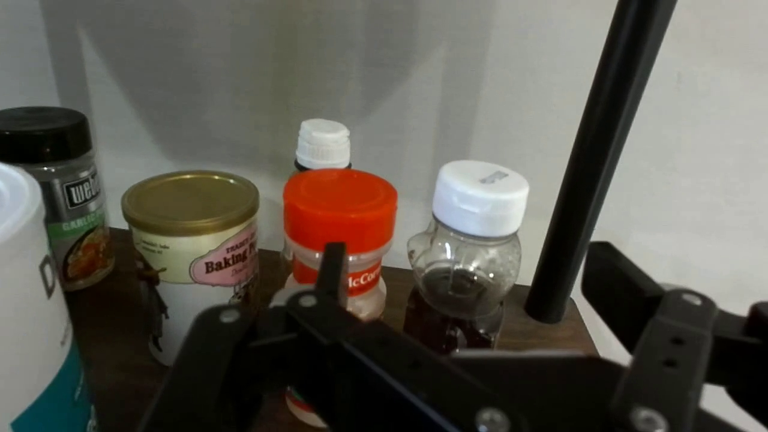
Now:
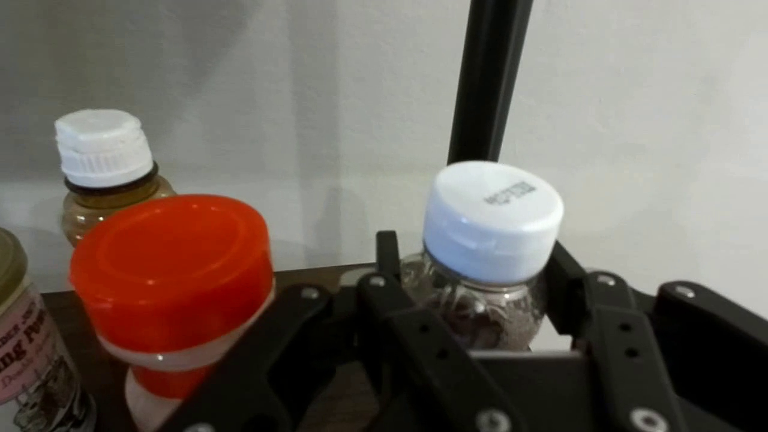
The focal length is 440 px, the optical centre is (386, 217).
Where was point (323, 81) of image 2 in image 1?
[461, 124]
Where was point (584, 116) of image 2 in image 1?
[704, 187]
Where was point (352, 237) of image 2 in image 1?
hidden
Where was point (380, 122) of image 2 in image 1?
[503, 164]
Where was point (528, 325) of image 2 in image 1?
moved
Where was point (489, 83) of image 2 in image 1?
[599, 136]
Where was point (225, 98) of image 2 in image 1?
[382, 127]
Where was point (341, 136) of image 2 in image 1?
hidden
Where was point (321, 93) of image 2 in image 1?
[458, 134]
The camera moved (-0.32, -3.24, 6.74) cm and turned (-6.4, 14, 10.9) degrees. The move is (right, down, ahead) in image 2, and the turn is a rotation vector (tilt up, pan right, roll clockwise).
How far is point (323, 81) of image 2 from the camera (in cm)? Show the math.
Match in image 1: (461, 124)
Lens distortion: small
Without the rotation = (461, 124) rotated by (6.4, -14, -10.9) degrees = (330, 69)
Disparity in y = 69 - 81 = -12 px
Pixels from centre = 69 - 217 = -148 px
Depth = (focal length × move down - pixels from centre × move ahead) / disparity = (440 × (-3.24) - (-148) × 6.74) / (-12) = (-1425.6 - (-997.52)) / (-12) = -428.08 / (-12) = 35.7 cm
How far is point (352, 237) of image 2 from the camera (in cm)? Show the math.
Match in image 1: hidden, so can't triangulate
Depth ≈ 44.7 cm
